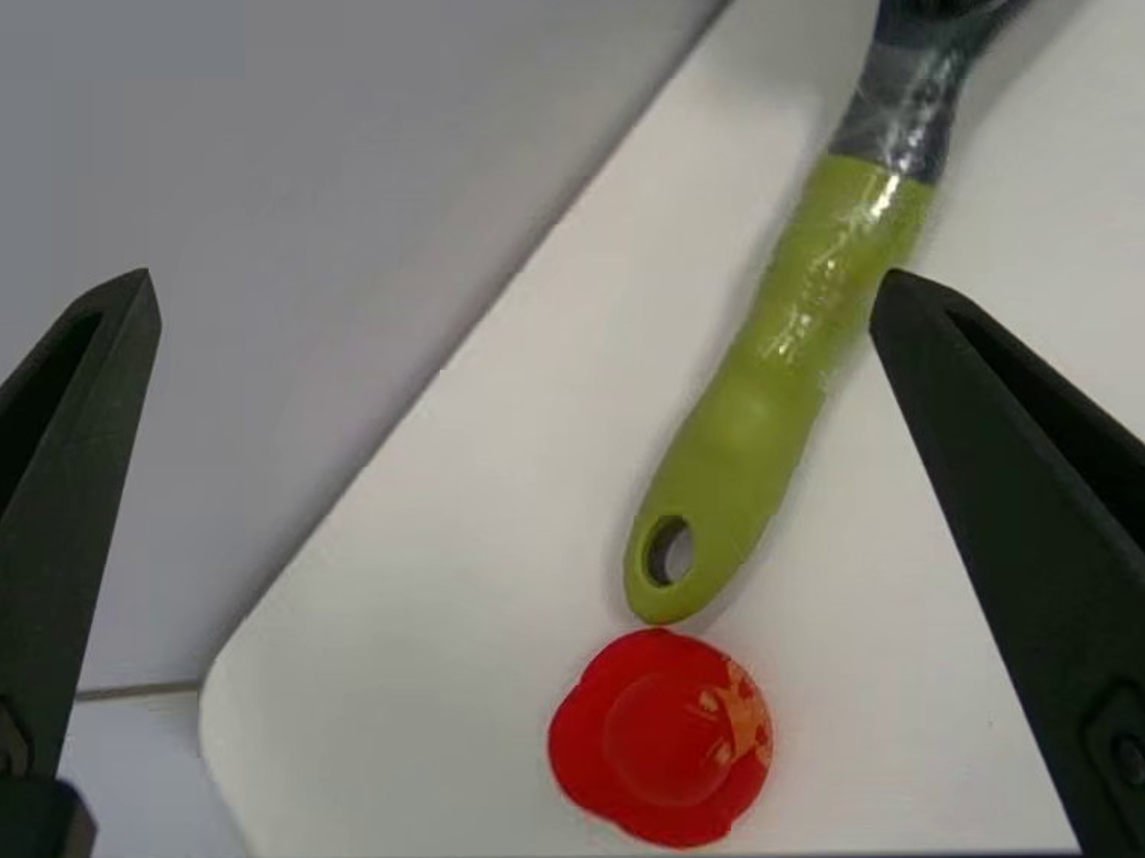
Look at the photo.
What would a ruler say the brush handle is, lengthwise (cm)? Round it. about 12 cm
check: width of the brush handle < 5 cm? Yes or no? yes
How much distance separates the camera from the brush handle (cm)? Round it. about 23 cm
